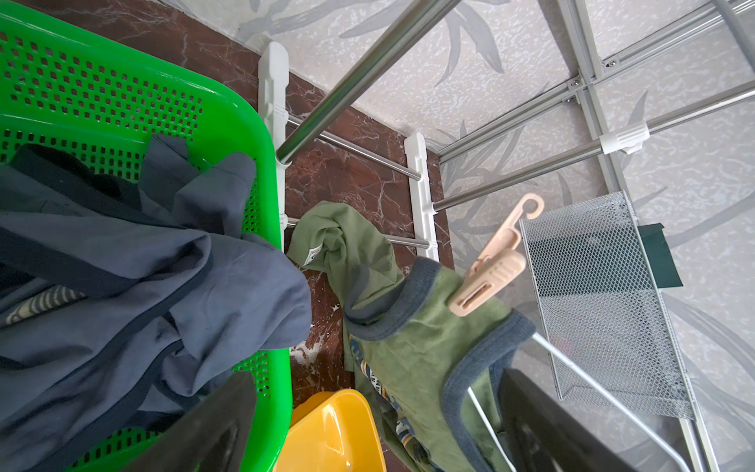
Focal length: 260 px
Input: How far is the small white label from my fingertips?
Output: 30.4 centimeters
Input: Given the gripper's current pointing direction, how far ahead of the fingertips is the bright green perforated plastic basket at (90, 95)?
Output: 21.1 centimeters
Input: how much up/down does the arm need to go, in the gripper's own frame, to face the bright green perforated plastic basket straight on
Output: up by 8.5 centimeters
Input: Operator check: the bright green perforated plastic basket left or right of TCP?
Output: left
